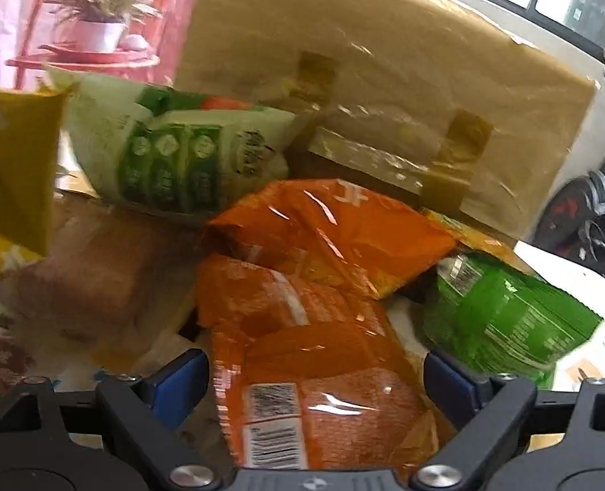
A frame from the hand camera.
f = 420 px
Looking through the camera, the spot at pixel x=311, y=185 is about 8.3 in away.
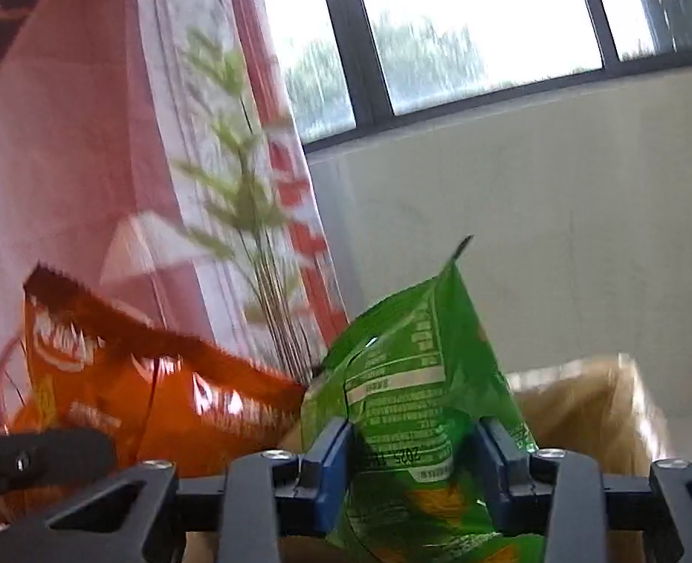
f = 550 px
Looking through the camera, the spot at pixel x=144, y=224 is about 44.8 in away.
